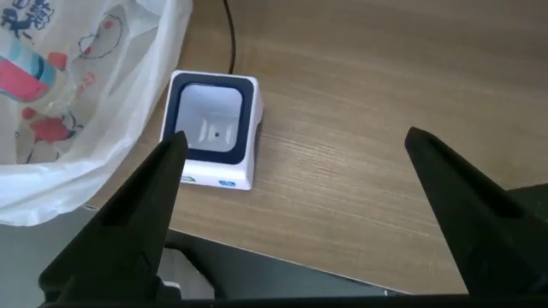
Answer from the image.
the point at (x=330, y=68) depth - 39.4cm.
the point at (x=404, y=254) depth - 31.5cm.
the point at (x=112, y=124) depth - 35.1cm.
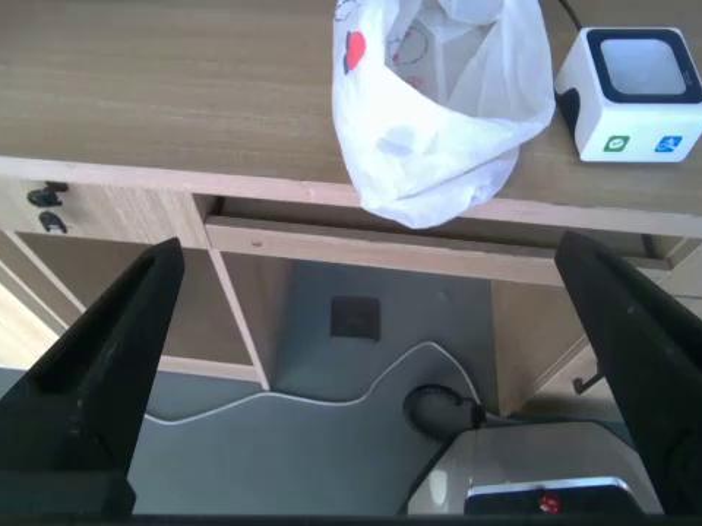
the point at (x=552, y=449) depth - 82.3cm.
the point at (x=306, y=364) depth - 107.9cm.
the point at (x=149, y=487) depth - 93.4cm.
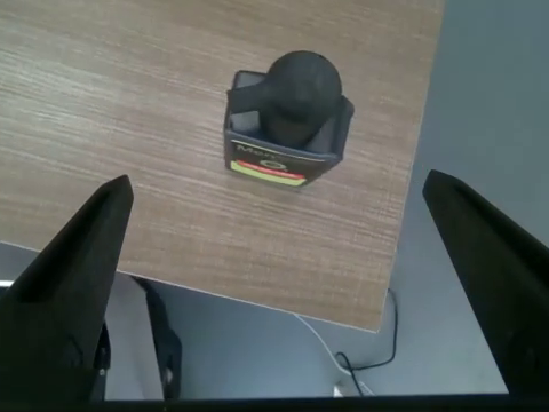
the point at (x=63, y=70) depth - 28.1cm.
the point at (x=2, y=55) depth - 27.5cm.
the point at (x=255, y=227) depth - 29.2cm.
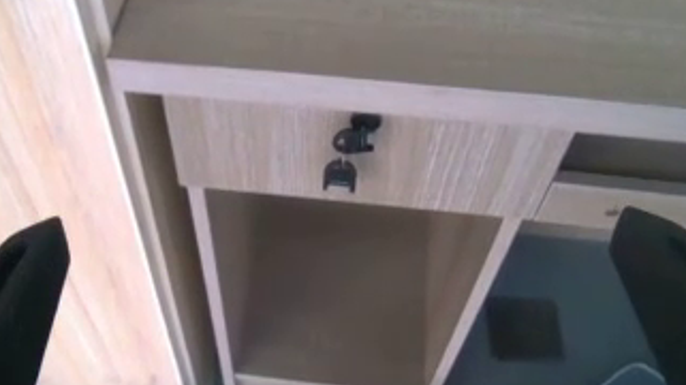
the point at (x=272, y=165) depth - 56.1cm.
the point at (x=451, y=99) depth - 47.9cm.
the point at (x=409, y=197) depth - 58.6cm.
